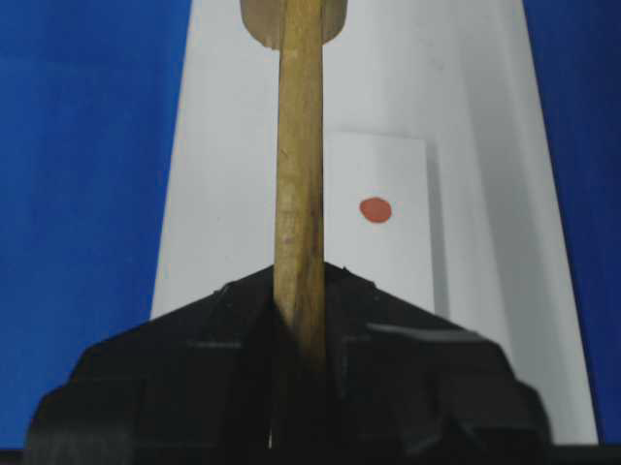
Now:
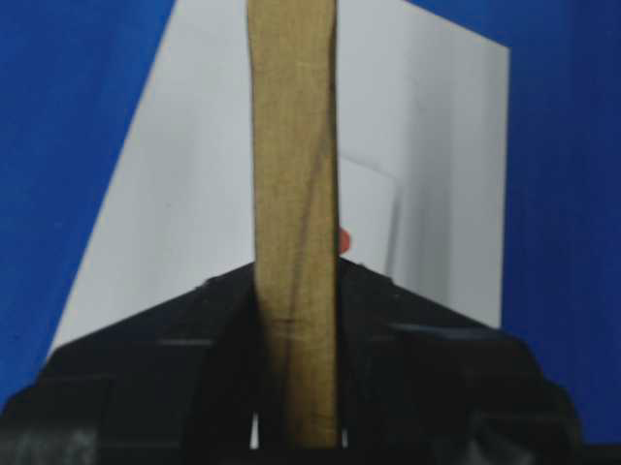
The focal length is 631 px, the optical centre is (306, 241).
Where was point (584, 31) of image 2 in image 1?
out of view
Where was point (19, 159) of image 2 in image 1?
[94, 217]
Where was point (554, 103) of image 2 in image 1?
[585, 29]
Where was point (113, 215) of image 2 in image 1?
[180, 244]
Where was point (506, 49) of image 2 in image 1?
out of view
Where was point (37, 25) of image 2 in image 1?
[84, 101]
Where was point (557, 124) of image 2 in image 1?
[592, 49]
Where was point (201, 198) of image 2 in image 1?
[254, 210]
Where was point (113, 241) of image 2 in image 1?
[185, 267]
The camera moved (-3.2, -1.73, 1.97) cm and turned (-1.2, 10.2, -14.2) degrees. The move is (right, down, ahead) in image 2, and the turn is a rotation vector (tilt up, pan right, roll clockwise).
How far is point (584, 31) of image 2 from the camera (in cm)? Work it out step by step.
Match in image 1: out of view, so can't triangulate
Depth ≈ 51.4 cm
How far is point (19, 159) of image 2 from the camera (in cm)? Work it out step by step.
Match in image 1: (94, 217)
Lens distortion: small
Without the rotation = (94, 217) rotated by (1.2, -10.2, 14.2) degrees = (-24, 131)
Disparity in x = -24 − 19 = -43 px
Pixels from centre = -24 − 306 = -330 px
Depth = (focal length × move right − pixels from centre × move ahead) / disparity = (631 × (-3.2) − (-330) × 1.97) / (-43) = (-2019.2 − (-650.1)) / (-43) = -1369.1 / (-43) = 31.8 cm
